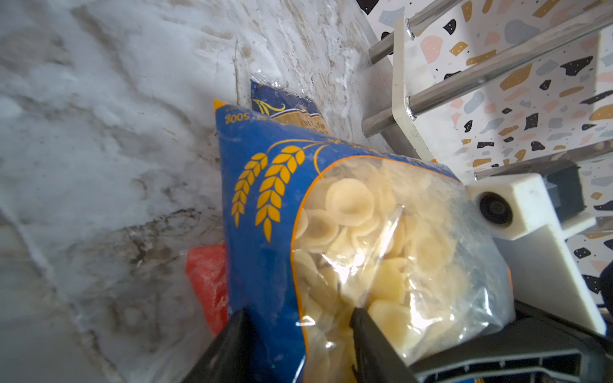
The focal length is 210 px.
- camera-to-spot at pixel [382, 352] distance (mm): 67
- lens-to-spot at pixel [558, 65] distance (mm): 446
- depth to the spot at pixel [340, 24] (mm): 317
- the spot at pixel [555, 42] distance from lens (mm): 189
- spatial distance the spot at pixel [56, 81] to the spot at pixel [433, 272] (mm): 197
